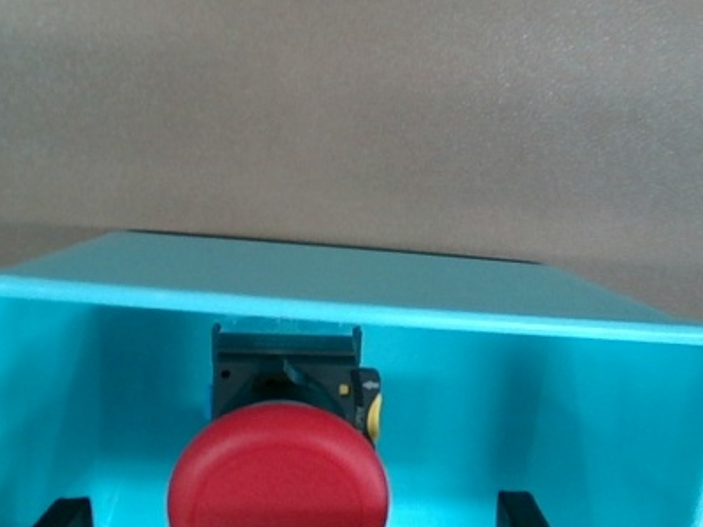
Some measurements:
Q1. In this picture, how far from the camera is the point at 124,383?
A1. 18.9 centimeters

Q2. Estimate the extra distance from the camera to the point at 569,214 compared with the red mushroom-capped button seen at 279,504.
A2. 7.0 centimeters

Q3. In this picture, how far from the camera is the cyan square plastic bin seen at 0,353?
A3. 13.3 centimeters

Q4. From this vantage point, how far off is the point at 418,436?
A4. 19.9 centimeters

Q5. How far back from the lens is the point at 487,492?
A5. 20.6 centimeters

